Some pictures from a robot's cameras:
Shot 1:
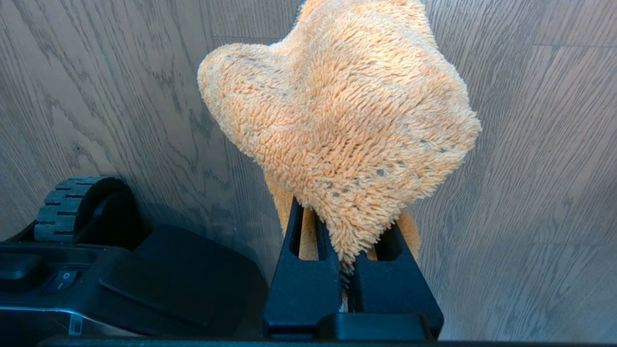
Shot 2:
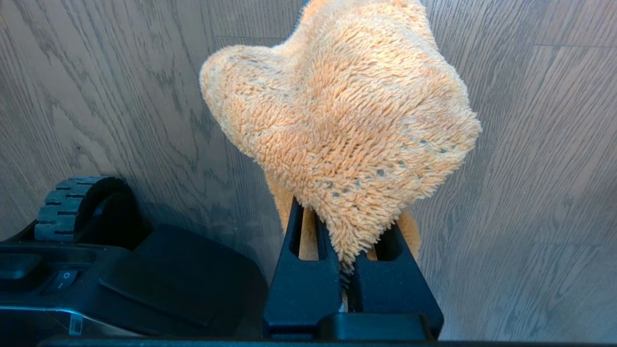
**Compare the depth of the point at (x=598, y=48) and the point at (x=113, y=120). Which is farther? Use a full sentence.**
Depth comparison of the point at (x=598, y=48) and the point at (x=113, y=120): the farther is the point at (x=113, y=120).

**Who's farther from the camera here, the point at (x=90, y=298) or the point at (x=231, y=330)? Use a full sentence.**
Depth comparison of the point at (x=90, y=298) and the point at (x=231, y=330): the farther is the point at (x=231, y=330).

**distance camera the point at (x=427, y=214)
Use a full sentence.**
From the lens, the point at (x=427, y=214) is about 14.9 inches away.

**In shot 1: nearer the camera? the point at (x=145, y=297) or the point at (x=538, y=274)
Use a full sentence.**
Looking at the point at (x=145, y=297) and the point at (x=538, y=274), the camera sits closer to the point at (x=145, y=297).

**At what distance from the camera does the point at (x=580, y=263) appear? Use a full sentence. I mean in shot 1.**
Looking through the camera, the point at (x=580, y=263) is about 15.0 inches away.

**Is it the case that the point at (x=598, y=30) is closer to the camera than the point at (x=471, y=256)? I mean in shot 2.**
Yes

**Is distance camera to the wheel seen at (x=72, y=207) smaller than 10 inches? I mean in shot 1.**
No

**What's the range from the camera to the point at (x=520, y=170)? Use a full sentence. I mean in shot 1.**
The point at (x=520, y=170) is at a depth of 13.2 inches.

